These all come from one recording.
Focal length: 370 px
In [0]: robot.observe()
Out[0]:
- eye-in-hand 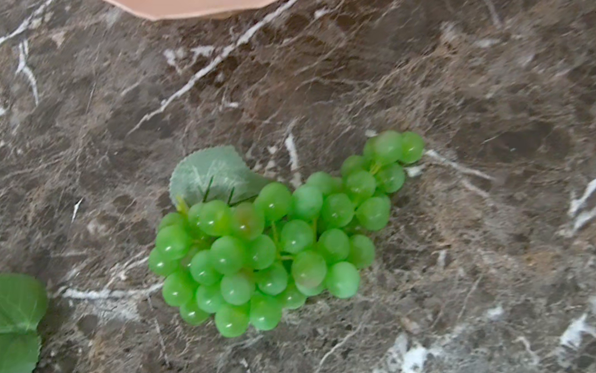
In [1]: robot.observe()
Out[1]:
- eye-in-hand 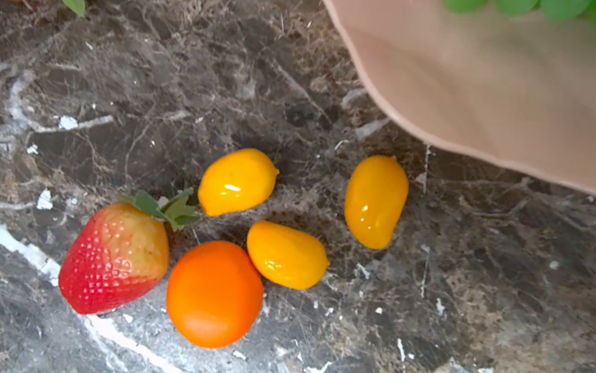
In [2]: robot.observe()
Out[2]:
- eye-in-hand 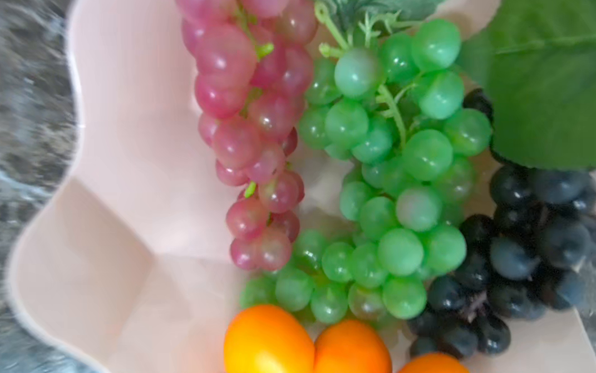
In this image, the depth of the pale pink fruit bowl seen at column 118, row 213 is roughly 16 cm.
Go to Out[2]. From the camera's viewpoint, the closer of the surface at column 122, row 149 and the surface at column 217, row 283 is the surface at column 122, row 149.
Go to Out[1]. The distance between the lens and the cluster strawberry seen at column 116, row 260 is 16 cm.
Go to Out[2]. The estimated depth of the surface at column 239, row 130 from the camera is 14 cm.
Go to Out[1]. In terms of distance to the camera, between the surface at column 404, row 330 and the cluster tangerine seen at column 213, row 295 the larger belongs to the surface at column 404, row 330.
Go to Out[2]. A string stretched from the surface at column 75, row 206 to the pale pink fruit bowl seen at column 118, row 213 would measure 2 cm.
